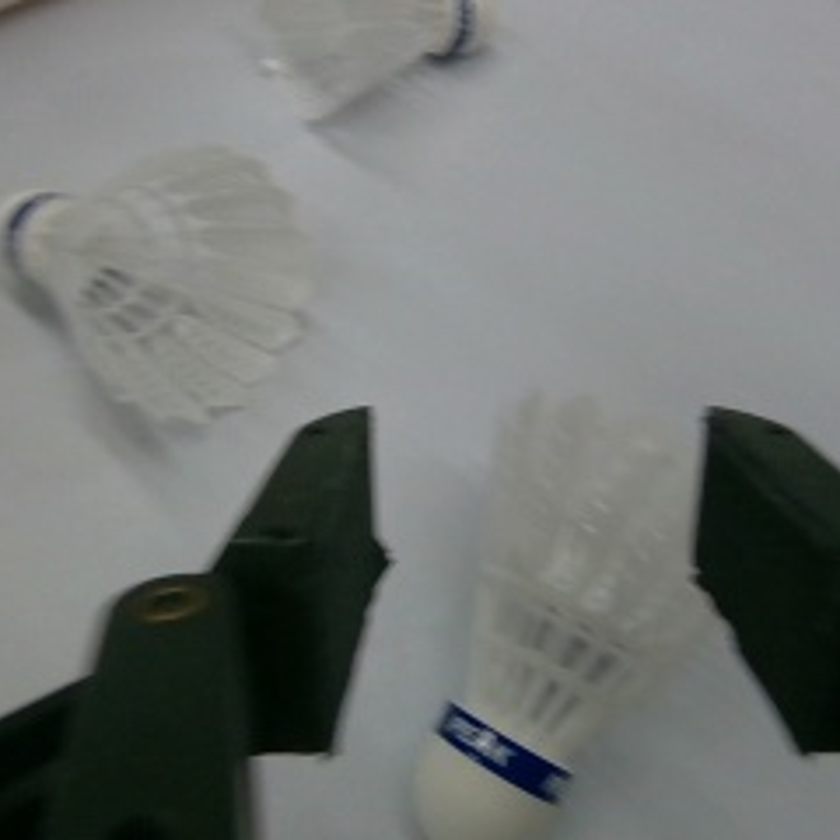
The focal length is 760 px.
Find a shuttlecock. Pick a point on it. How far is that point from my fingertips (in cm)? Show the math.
Where the fingertips would meet: pixel (534, 463), depth ≈ 11.2 cm
Shuttlecock: pixel (568, 596), depth ≈ 16.2 cm
Forward = object depth − fingertip depth = 16.2 − 11.2 = 5.0 cm
Right of the fingertips ≈ 1.1 cm
Down from the fingertips ≈ 3.1 cm
Distance = √(forward² + right² + down²) = √(5.0² + 1.1² + 3.1²) = 6.0 cm
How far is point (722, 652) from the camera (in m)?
0.163
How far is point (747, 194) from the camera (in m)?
0.246
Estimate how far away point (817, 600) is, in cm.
7.3
